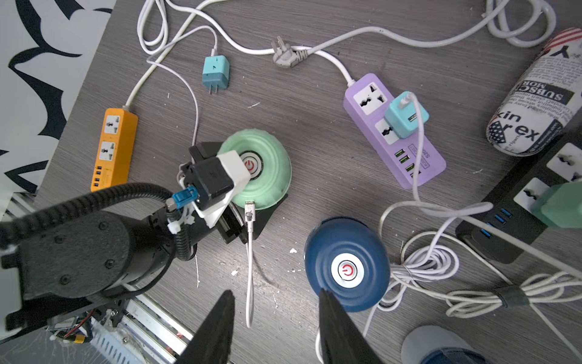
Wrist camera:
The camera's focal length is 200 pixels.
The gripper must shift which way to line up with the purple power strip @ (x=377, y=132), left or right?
right
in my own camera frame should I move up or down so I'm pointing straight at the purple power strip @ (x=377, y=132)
up
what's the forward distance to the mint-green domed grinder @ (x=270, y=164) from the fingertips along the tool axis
0.14 m
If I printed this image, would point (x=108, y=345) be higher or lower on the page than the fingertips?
lower
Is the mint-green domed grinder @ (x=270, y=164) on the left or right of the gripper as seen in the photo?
left
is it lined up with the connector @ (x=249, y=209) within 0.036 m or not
no
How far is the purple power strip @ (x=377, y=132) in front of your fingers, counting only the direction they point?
0.22 m
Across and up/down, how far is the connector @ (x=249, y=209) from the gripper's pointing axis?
left by 0.04 m / down by 0.03 m
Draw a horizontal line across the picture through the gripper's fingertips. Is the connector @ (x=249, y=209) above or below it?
above
